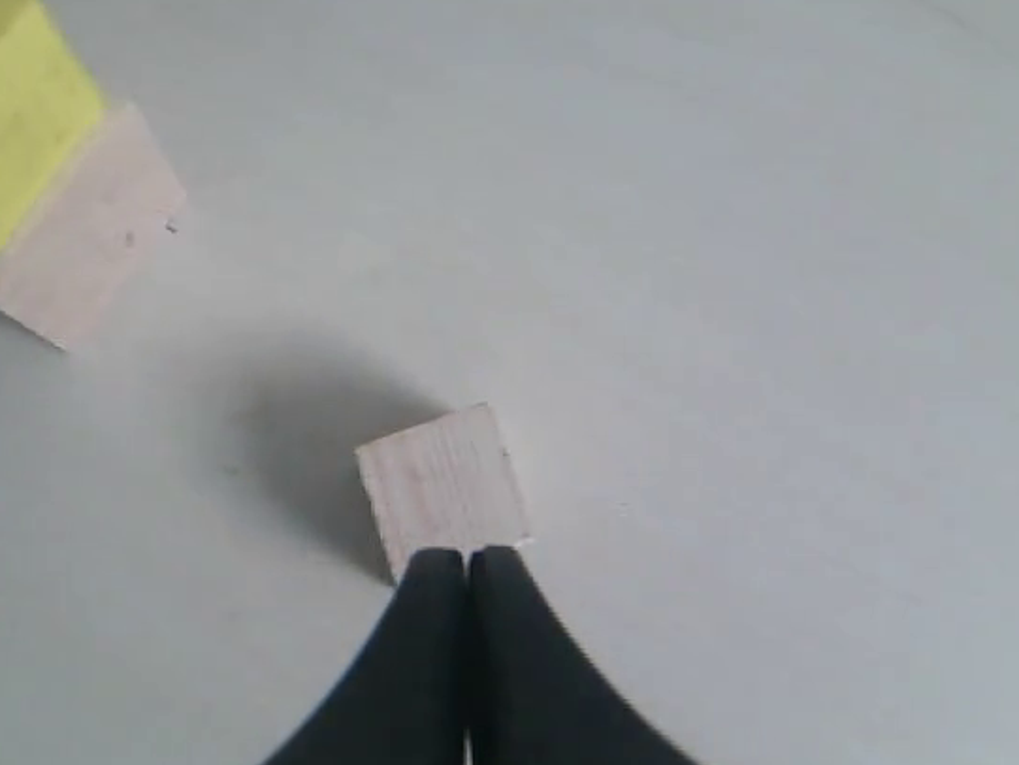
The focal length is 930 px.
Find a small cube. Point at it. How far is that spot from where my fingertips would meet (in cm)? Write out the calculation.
Where the fingertips would meet: pixel (466, 620), depth: about 12.0 cm
Small cube: pixel (439, 479), depth: about 31.2 cm
Forward = object depth - fingertip depth = 31.2 - 12.0 = 19.2 cm
Right of the fingertips: about -0.7 cm
Down from the fingertips: about 0.7 cm
Straight-line distance = sqrt(forward^2 + right^2 + down^2) = sqrt(19.2^2 + (-0.7)^2 + 0.7^2) = 19.2 cm
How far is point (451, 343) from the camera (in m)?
0.374
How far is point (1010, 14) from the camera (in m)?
0.418
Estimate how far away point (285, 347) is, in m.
0.371
